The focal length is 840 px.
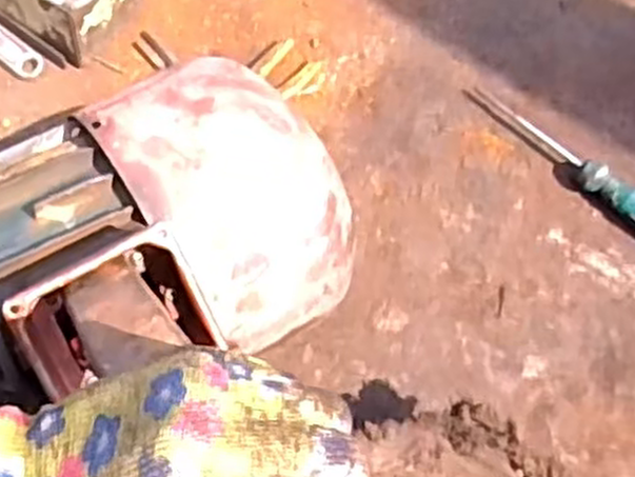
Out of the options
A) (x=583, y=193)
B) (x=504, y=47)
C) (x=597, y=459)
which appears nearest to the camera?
(x=597, y=459)

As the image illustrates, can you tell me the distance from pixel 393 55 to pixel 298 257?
35.1 centimetres

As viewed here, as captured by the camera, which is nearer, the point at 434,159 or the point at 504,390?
the point at 504,390

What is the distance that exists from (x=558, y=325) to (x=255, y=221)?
30.1 cm

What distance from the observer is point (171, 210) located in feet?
1.581

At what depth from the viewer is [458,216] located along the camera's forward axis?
72.8cm

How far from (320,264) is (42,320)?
0.565 feet

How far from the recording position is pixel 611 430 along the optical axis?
2.169 ft

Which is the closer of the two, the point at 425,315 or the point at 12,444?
the point at 12,444

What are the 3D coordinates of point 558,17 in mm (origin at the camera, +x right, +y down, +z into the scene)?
(230, -215, 837)

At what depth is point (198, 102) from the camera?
512 millimetres

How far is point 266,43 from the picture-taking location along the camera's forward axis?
2.582 feet

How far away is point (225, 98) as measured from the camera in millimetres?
512

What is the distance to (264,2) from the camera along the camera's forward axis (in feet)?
2.661

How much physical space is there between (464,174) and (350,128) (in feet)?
0.345

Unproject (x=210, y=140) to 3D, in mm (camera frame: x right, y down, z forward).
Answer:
(-64, -59, 498)

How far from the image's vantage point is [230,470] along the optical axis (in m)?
0.236

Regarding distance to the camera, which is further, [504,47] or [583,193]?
[504,47]

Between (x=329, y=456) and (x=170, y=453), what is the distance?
4.8 centimetres

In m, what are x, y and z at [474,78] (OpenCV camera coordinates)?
(0.143, -0.149, 0.794)

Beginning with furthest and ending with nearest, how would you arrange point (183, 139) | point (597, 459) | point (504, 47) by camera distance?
point (504, 47), point (597, 459), point (183, 139)

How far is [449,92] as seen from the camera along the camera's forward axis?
0.786 meters

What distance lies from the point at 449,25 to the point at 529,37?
0.246ft
